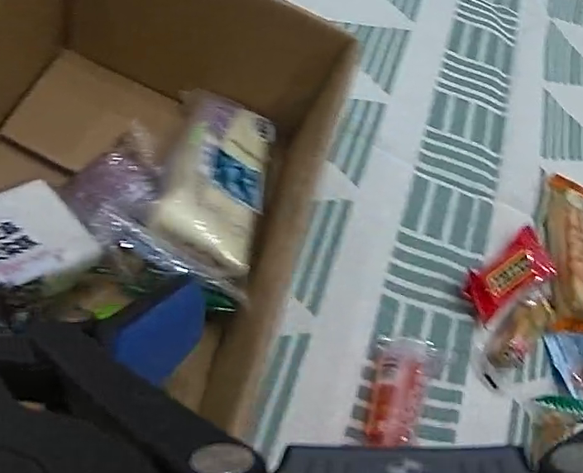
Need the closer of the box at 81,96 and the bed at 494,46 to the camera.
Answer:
The box.
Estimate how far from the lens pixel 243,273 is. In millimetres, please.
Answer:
Approx. 228 millimetres.
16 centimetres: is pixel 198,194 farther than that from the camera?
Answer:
Yes.
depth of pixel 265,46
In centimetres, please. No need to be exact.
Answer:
Approx. 28 centimetres.
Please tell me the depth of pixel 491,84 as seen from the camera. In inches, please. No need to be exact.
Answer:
Approx. 16 inches.
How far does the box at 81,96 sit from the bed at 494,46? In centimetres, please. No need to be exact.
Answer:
Approx. 31 centimetres.
